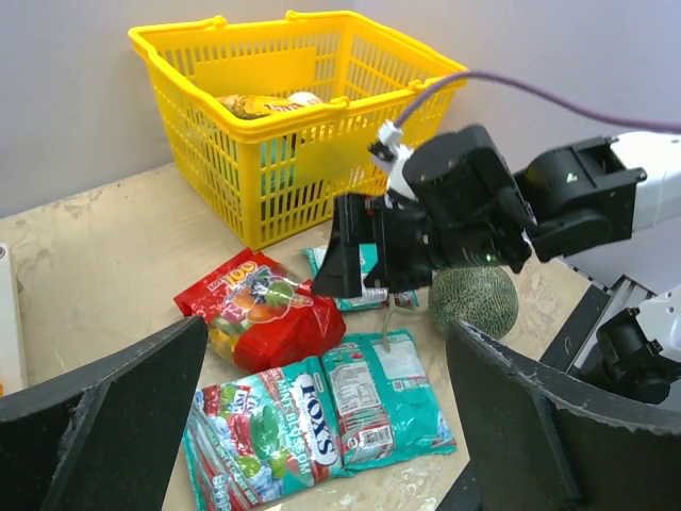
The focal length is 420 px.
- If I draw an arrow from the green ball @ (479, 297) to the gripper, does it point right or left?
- Left.
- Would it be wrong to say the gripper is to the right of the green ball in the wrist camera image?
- Yes.
